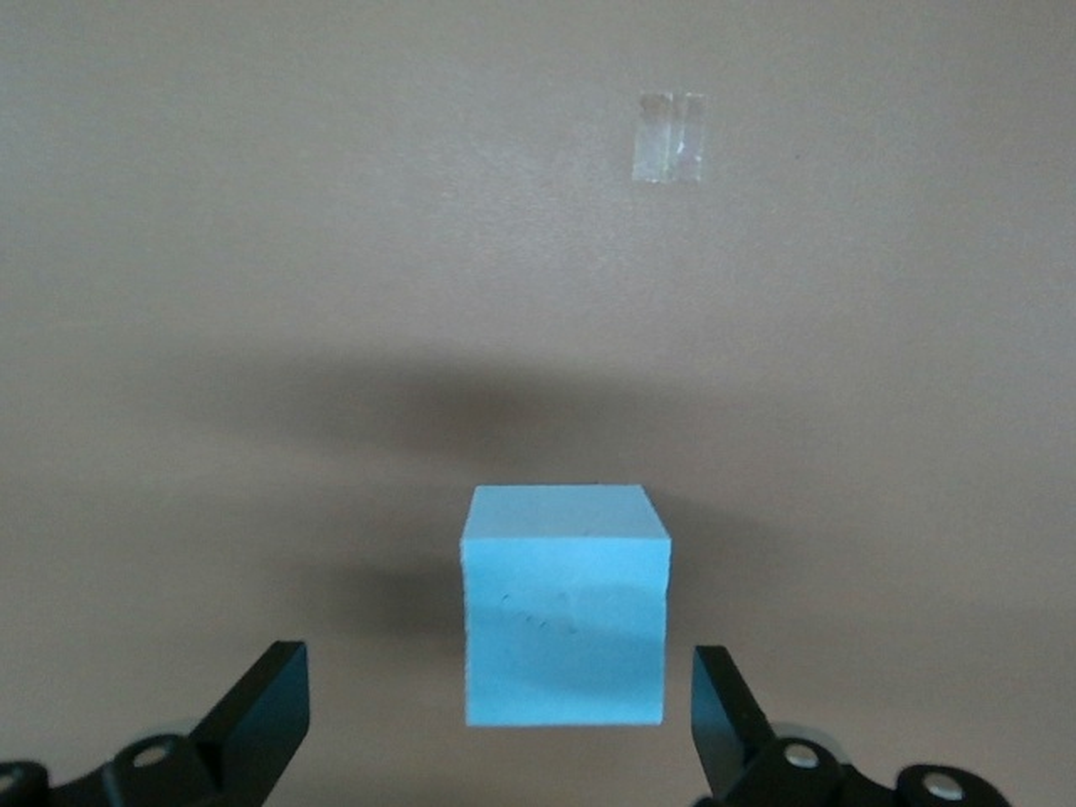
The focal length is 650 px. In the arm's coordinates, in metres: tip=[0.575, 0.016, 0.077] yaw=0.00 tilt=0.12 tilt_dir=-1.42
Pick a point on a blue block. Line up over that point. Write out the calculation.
Blue block: pixel (565, 562)
Where the gripper would land: (506, 600)
Error right in the picture ≈ 0.017 m
Error up in the picture ≈ 0.011 m
Picture right, in the arm's axes = (cos(yaw), sin(yaw)) = (cos(0.00), sin(0.00)) = (1.000, 0.000)
Picture up, in the arm's axes = (-sin(yaw), cos(yaw)) = (0.000, 1.000)
Move = error right * picture right + error up * picture up = 0.017 * (1.000, 0.000) + 0.011 * (0.000, 1.000) = (0.017, 0.011) m
Target = tip + move = (0.575, 0.016) + (0.017, 0.011) = (0.592, 0.027) m
Distance to move = sqrt(0.017^2 + 0.011^2) = 0.02025 m
Lined up before moving (within 0.02 m)? 0.02025 >= 0.02, so no
